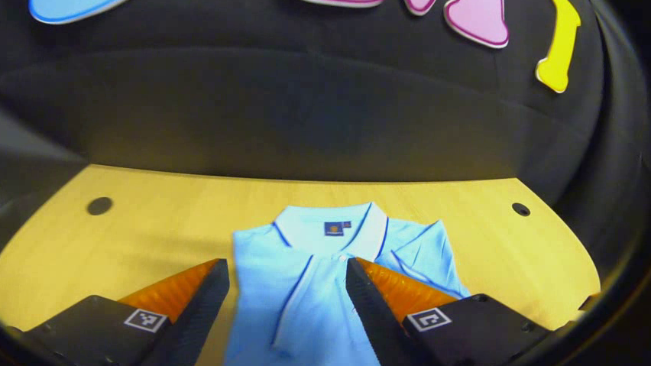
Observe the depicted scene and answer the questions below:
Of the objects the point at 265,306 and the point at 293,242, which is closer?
the point at 265,306

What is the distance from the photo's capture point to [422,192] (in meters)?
0.444

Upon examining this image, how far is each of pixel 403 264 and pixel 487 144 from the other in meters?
0.311

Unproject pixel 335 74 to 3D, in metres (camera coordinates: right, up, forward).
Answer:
(0.015, 0.144, 0.267)

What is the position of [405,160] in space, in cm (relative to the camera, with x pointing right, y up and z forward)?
(13.6, 4.1, 40.5)

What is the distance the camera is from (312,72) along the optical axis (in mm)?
262

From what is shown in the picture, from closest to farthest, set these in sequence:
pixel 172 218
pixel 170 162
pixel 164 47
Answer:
pixel 164 47
pixel 172 218
pixel 170 162

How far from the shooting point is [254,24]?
20.3cm

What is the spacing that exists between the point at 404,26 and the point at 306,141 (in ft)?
0.740

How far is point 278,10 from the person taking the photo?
0.643 ft

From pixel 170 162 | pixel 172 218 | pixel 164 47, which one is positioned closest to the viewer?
pixel 164 47

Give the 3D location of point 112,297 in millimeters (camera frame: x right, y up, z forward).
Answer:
(-221, -158, 163)

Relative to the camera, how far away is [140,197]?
314 millimetres

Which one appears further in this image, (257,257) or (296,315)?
(257,257)

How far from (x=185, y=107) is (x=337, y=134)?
0.215 meters

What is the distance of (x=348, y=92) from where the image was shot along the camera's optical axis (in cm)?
29.0

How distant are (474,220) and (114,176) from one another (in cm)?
66.2

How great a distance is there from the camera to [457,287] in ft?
0.844

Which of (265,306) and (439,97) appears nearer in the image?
(265,306)

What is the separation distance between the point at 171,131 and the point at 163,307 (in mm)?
311

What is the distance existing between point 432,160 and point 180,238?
0.422 metres

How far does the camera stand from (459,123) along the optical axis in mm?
353

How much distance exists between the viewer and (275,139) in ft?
1.111
